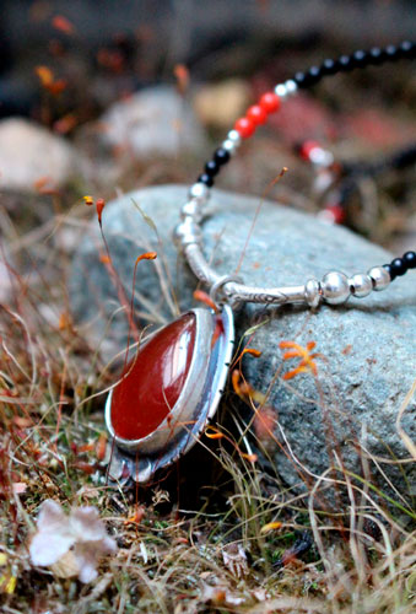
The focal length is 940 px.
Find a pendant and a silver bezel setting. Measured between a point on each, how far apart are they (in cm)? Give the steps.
Pendant: at (168, 393), depth ≈ 20.0 cm
Silver bezel setting: at (184, 407), depth ≈ 19.7 cm
Gap in the image plane ≈ 0.4 cm
Depth gap = 20.0 - 19.7 = 0.3 cm
Straight-line distance = sqrt(gap in the image plane^2 + depth gap^2) = sqrt(0.4^2 + 0.3^2) = 0.5 cm
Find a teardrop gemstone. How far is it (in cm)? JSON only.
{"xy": [154, 380], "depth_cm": 20.4}
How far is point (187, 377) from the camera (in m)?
0.199
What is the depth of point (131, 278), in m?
0.252
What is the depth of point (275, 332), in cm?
21.1
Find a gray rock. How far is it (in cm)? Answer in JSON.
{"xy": [152, 123], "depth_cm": 36.7}
